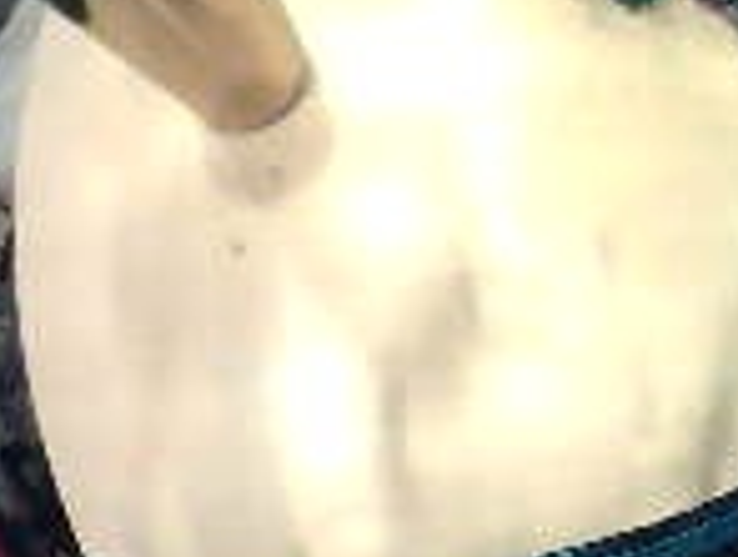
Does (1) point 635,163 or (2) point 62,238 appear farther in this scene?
(2) point 62,238

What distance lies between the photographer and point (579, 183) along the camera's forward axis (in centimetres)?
25.8

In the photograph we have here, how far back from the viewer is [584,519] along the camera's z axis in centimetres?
24.0

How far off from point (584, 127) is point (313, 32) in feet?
0.78

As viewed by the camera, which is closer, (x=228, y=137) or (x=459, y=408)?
(x=459, y=408)

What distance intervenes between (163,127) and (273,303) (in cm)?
19.6

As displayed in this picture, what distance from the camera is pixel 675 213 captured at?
0.25 m

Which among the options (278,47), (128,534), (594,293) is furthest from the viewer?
(128,534)

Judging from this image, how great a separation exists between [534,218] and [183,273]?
0.28 meters

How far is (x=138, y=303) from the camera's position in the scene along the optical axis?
0.30 meters

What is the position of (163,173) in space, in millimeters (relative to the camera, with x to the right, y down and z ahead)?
(-181, -95, 305)

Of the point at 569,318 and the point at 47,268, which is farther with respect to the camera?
the point at 47,268

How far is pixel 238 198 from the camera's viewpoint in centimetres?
29.3

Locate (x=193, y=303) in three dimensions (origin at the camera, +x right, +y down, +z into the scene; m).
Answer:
(-0.145, 0.019, 0.293)

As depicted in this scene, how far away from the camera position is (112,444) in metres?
0.30

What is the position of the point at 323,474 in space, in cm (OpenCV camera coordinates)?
(-3.7, 15.4, 27.1)

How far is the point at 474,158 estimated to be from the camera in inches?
10.63

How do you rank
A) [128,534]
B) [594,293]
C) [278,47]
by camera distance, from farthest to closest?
[128,534], [594,293], [278,47]

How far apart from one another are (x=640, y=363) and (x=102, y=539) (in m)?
0.55

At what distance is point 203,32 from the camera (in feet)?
0.56

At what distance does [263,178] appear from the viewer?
291 mm

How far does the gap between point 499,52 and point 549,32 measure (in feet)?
0.17

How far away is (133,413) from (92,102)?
1.049 feet
